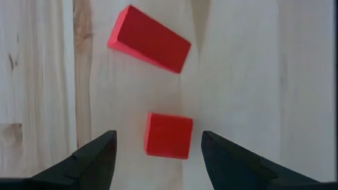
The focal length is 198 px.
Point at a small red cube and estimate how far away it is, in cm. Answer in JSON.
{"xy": [168, 136], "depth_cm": 14.2}
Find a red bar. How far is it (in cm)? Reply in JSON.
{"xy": [149, 39], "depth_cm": 15.4}
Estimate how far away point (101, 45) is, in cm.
16.7
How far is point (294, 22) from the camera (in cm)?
17.6
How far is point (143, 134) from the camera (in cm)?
17.1
